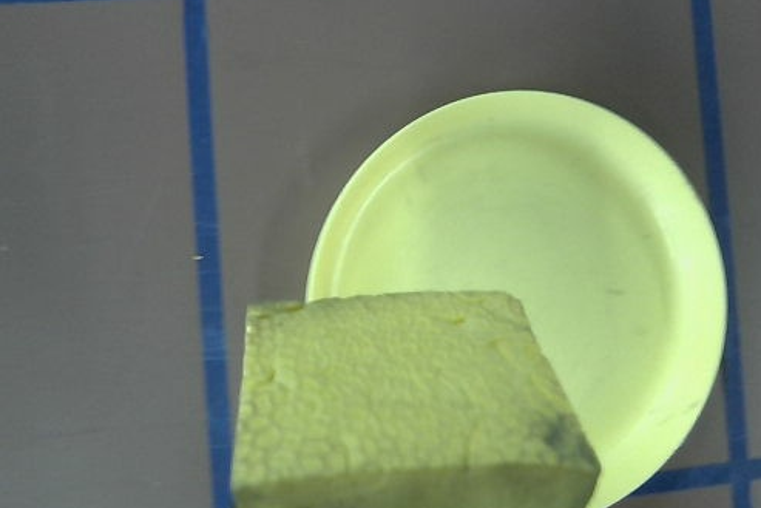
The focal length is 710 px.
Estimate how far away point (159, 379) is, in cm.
30.1
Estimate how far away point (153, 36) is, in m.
0.30
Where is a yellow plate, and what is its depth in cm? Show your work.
Location: (530, 195)
Endpoints: (382, 144), (707, 393)
Size in the image = √((707 - 382)² + (393 - 144)²) = 409 px
Real size ≈ 17.9 cm
Depth = focal length · real size / size in the image = 710 · 17.9 / 409 = 31.1 cm
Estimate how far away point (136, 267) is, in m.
0.30
